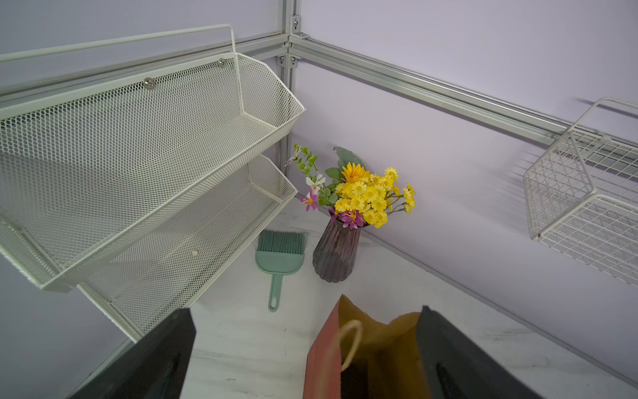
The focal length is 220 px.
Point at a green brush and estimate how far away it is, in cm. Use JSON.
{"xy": [282, 245], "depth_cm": 58.7}
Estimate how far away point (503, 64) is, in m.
0.336
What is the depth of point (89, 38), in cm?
23.7
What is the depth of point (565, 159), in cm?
29.6
